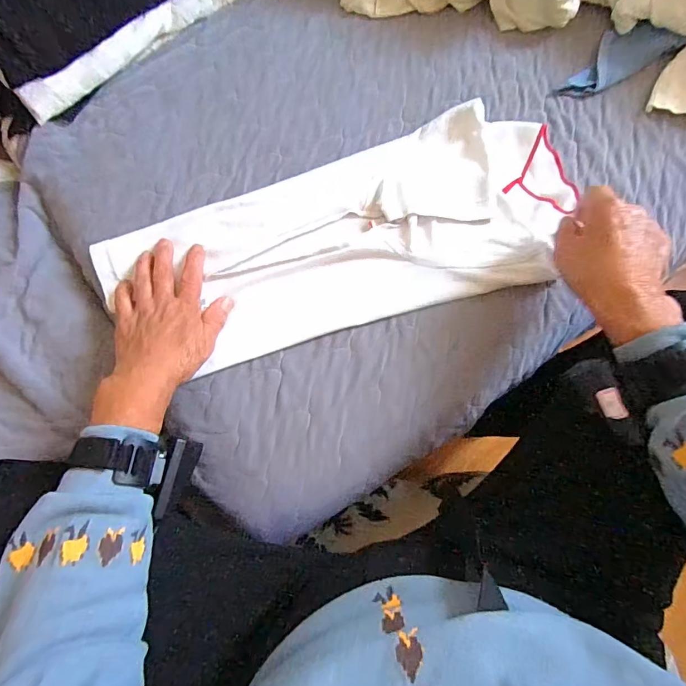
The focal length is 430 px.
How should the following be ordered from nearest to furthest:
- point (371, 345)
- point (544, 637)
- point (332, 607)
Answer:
point (544, 637), point (332, 607), point (371, 345)

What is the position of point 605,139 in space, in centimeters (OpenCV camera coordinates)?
(29.6, -23.0, 48.4)

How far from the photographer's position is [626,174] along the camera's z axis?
0.474m

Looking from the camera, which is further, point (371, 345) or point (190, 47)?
point (190, 47)

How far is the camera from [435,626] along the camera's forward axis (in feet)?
0.886

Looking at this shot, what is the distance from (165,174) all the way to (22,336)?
0.761 ft

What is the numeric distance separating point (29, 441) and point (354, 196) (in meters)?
0.424

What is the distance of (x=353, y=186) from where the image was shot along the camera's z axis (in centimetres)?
46.7

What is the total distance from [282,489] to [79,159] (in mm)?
432

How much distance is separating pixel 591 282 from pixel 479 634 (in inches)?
10.69

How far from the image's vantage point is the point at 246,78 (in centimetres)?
50.7

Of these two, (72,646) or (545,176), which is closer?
(72,646)

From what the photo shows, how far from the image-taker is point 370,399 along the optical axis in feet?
1.430

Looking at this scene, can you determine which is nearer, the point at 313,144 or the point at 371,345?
the point at 371,345

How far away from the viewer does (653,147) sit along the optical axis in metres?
0.481

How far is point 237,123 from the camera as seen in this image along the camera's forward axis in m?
0.493

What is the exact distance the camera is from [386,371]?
0.439 metres

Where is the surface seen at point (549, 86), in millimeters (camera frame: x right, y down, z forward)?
(243, -303, 503)

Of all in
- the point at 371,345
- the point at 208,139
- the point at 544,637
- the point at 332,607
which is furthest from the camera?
the point at 208,139

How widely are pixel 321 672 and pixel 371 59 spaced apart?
593 millimetres

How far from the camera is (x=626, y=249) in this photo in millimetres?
339

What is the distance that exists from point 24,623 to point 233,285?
307 millimetres

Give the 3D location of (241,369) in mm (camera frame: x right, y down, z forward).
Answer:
(-104, 27, 441)
